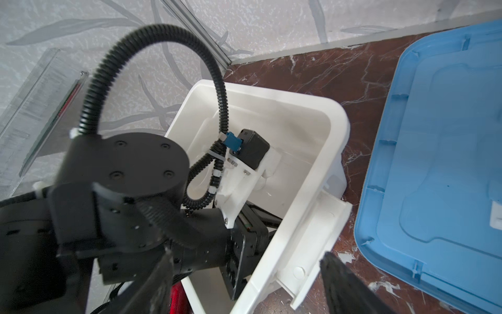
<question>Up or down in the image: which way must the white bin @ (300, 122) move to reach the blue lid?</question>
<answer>down</answer>
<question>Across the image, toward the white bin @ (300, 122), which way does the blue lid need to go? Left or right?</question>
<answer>left</answer>
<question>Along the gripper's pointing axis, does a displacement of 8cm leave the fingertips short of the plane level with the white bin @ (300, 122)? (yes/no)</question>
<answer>Yes.</answer>
